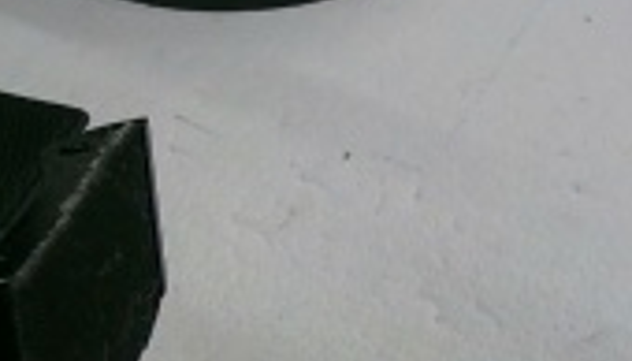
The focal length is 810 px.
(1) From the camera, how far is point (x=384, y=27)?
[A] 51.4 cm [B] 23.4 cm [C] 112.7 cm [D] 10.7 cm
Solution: B
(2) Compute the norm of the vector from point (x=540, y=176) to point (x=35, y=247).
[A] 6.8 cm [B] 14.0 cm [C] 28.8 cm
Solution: B
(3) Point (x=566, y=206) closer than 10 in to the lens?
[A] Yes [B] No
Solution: A
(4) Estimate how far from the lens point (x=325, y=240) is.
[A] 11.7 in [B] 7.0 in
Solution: B
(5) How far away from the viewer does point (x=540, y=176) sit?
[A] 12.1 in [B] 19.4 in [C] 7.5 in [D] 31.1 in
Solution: C
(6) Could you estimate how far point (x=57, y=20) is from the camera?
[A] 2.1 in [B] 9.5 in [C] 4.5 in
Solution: B
